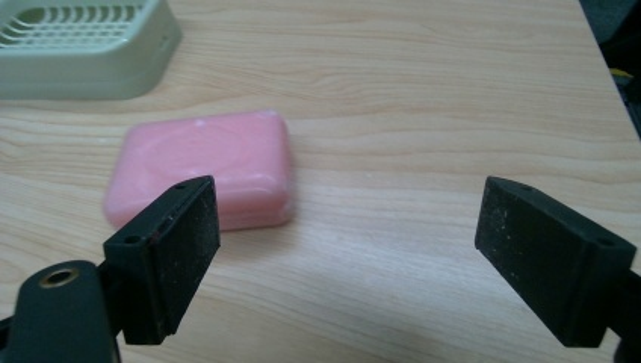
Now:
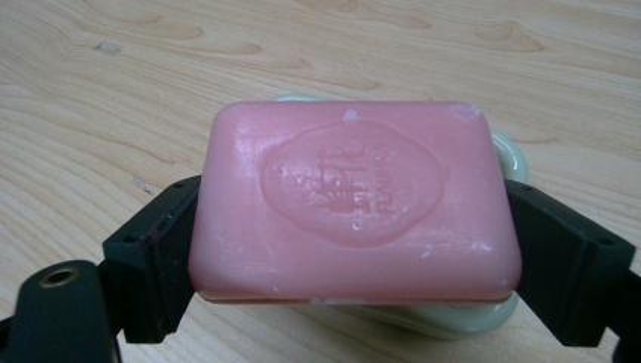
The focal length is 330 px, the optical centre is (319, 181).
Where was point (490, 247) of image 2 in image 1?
moved
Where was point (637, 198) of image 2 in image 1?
[262, 24]
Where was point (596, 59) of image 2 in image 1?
out of view
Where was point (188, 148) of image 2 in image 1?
out of view
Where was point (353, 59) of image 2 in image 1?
out of view
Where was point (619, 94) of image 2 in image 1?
out of view
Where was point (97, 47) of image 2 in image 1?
out of view
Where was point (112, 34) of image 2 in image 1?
out of view
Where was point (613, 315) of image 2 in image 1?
on the gripper
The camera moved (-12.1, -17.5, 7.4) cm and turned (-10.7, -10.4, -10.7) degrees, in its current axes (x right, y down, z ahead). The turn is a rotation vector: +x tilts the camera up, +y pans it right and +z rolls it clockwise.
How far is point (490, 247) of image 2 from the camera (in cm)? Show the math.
Same point in image 1: it moved, so can't triangulate
Estimated depth ≈ 6.9 cm
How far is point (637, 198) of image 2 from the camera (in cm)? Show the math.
Same point in image 1: (262, 24)
Lens distortion: small
Without the rotation = (262, 24) rotated by (10.7, 10.4, 10.7) degrees = (359, -62)
Shift in x = 359 - 637 = -278 px
Pixels from centre = 359 - 319 = 40 px
Depth = (focal length × move right - pixels from centre × move ahead) / shift = (330 × (-12.1) - 40 × 7.4) / (-278) = (-3993 - 296) / (-278) = -4289 / (-278) = 15.4 cm
